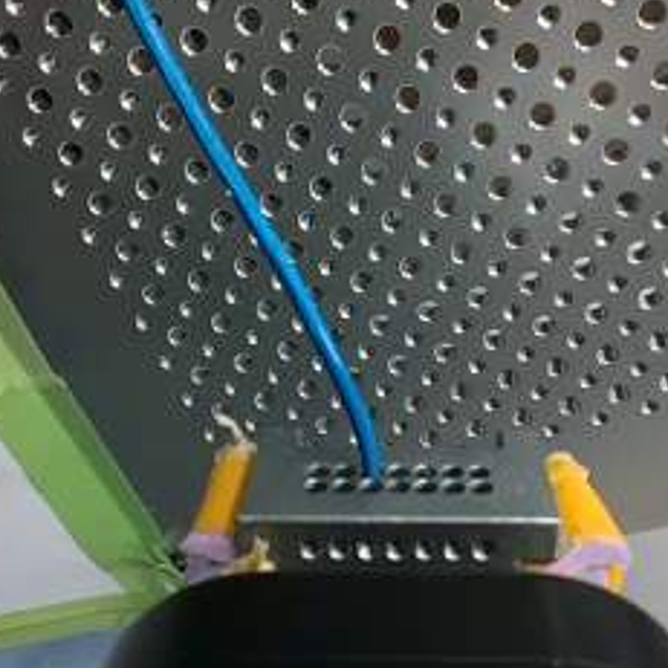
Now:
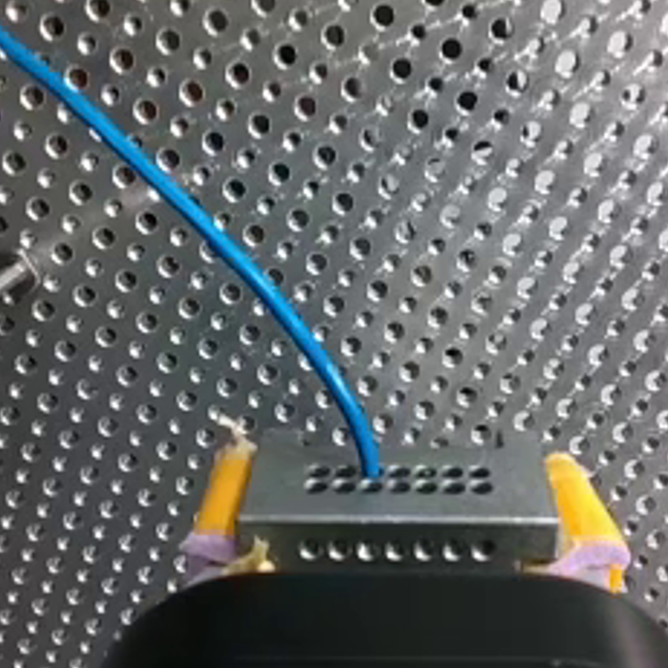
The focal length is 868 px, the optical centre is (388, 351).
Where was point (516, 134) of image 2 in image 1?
out of view
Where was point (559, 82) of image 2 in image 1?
out of view
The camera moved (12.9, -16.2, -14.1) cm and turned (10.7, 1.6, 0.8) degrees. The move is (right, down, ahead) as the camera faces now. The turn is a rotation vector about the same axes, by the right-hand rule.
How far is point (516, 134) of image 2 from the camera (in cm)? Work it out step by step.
Same point in image 1: out of view, so can't triangulate
Depth by eye ≈ 33.4 cm
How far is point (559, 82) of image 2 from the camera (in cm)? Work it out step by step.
Same point in image 1: out of view, so can't triangulate
Depth by eye ≈ 32.7 cm
